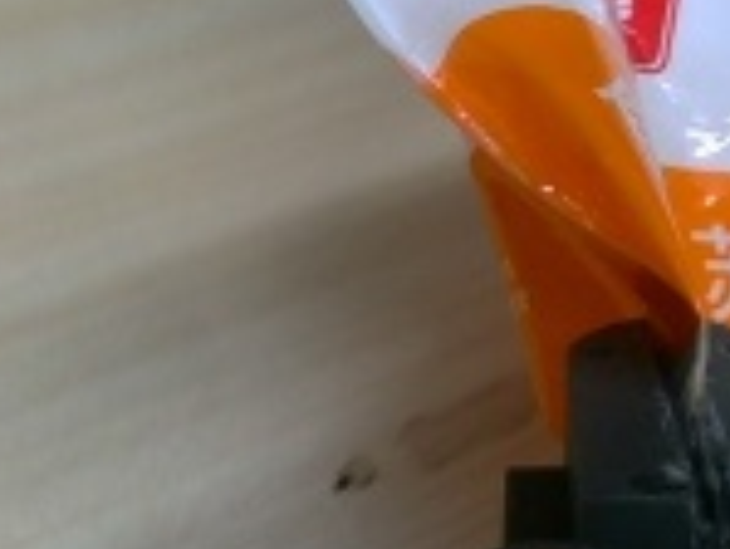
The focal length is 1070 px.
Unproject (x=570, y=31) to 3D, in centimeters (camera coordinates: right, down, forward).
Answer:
(2.2, -2.5, 11.0)

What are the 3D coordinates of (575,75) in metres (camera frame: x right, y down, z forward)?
(0.022, -0.020, 0.108)

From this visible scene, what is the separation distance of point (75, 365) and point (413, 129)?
0.213 ft

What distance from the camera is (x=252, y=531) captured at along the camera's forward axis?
0.148 meters

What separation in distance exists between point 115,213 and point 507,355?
0.209 ft

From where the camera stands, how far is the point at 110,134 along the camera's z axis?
18.1 centimetres

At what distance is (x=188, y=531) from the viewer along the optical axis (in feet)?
0.486

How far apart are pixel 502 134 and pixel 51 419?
3.20 inches

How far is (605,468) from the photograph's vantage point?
0.081 meters

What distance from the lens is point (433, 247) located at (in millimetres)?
171

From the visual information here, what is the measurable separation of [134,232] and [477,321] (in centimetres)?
5.4

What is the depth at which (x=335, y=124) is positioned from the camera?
18.2 centimetres

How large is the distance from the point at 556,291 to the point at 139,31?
0.336 feet

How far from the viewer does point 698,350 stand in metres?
0.099

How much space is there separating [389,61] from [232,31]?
27 mm

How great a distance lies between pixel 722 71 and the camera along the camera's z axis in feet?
0.468

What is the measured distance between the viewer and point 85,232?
17.2cm

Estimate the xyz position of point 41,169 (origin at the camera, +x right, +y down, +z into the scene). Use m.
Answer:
(-0.048, -0.016, 0.178)
